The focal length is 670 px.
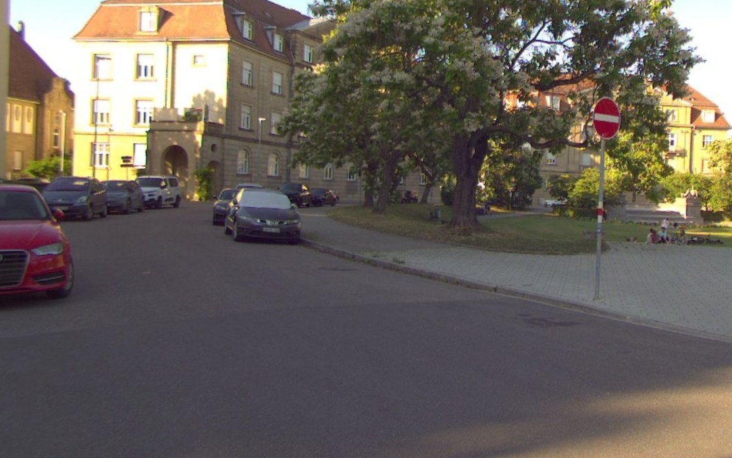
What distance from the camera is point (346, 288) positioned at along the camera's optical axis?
10047 millimetres

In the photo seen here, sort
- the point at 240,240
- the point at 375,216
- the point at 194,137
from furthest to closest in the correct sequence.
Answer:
the point at 194,137
the point at 375,216
the point at 240,240

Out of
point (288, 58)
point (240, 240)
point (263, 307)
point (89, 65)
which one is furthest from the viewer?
point (288, 58)

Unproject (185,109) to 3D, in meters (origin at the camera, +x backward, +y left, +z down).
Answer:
(-59.25, 15.22, -9.83)

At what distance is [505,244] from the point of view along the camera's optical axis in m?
16.3

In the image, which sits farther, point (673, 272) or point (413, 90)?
point (413, 90)

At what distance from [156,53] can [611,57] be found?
53.6 metres

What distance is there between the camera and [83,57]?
65.1 meters

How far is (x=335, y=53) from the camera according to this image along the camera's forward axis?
17584 millimetres

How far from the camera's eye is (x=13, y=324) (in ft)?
24.7

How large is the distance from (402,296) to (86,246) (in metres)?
9.23

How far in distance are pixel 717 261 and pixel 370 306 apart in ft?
30.4

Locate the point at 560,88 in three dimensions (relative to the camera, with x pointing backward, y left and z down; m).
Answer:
(-20.85, -6.27, -4.35)

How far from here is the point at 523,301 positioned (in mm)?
9424

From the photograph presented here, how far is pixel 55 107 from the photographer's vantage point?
244 feet

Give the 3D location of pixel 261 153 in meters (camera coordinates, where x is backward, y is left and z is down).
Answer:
(-67.50, 10.11, -7.18)

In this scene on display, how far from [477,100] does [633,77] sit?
404cm

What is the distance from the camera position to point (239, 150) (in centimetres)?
6455

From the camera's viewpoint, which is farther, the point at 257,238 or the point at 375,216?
the point at 375,216

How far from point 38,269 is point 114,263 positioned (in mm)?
4177

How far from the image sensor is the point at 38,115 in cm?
7317

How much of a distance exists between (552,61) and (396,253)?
383 inches

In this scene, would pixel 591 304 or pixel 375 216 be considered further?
pixel 375 216
